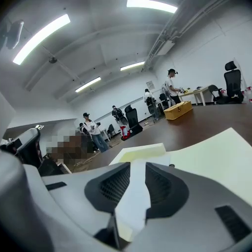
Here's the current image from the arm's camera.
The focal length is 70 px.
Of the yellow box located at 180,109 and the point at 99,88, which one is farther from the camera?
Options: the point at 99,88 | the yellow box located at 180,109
the point at 99,88
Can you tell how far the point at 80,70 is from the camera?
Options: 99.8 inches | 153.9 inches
99.8 inches
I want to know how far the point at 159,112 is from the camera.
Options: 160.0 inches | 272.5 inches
160.0 inches
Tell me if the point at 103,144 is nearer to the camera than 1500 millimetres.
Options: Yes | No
No
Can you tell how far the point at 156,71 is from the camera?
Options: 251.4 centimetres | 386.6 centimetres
386.6 centimetres
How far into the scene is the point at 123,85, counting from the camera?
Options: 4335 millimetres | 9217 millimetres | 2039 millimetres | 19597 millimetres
4335 millimetres
